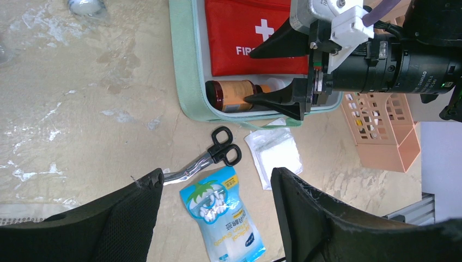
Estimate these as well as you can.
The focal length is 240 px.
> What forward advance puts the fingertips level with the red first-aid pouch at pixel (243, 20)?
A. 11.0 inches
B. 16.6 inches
A. 11.0 inches
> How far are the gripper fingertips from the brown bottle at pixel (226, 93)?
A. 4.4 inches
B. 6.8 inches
B. 6.8 inches
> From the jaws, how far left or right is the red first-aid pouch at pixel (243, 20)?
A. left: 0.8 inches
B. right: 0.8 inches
B. right: 0.8 inches
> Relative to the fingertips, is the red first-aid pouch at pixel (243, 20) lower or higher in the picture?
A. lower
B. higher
B. higher
